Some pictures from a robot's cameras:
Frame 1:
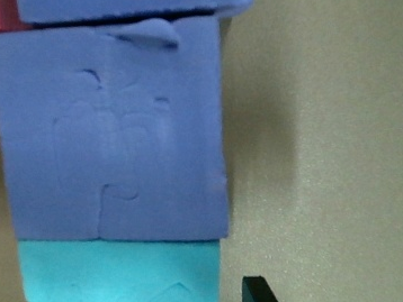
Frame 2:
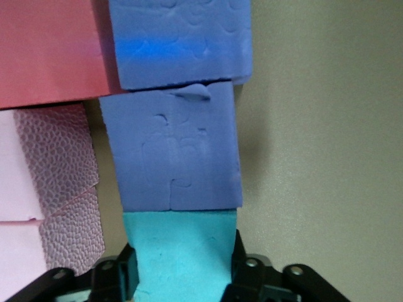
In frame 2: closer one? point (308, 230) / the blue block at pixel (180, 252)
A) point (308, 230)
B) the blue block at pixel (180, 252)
B
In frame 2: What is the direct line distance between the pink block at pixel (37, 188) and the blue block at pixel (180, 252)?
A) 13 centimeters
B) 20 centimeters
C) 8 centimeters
C
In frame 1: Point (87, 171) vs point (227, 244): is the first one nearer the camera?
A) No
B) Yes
B
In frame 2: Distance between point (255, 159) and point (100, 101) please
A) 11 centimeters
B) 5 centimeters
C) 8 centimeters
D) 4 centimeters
A
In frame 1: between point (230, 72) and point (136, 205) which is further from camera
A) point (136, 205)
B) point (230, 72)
B
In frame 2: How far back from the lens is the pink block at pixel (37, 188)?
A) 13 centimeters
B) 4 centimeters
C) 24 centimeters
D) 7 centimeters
A
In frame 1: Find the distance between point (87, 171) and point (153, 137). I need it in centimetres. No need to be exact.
2 centimeters
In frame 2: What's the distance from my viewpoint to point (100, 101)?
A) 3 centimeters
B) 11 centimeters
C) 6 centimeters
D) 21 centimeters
B
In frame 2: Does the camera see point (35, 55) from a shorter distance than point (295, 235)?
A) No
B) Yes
B
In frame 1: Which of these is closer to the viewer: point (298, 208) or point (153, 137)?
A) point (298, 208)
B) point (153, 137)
B
